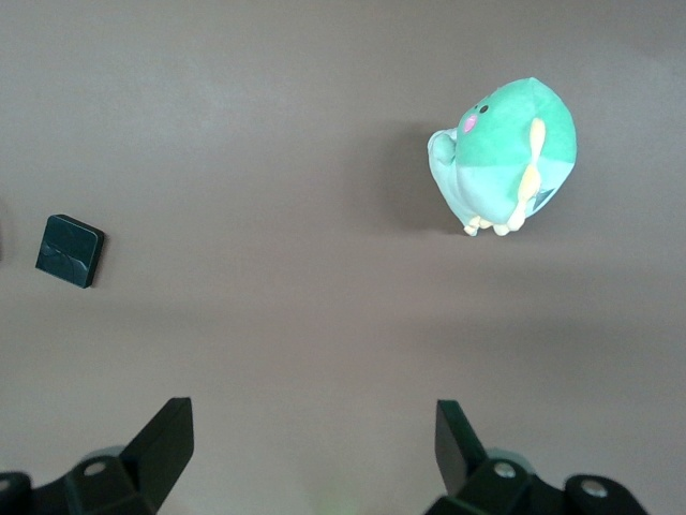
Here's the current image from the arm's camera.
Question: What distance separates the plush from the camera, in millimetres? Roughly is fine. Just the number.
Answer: 356

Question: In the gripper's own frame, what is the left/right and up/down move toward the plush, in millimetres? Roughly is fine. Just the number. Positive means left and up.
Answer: [-145, 116]

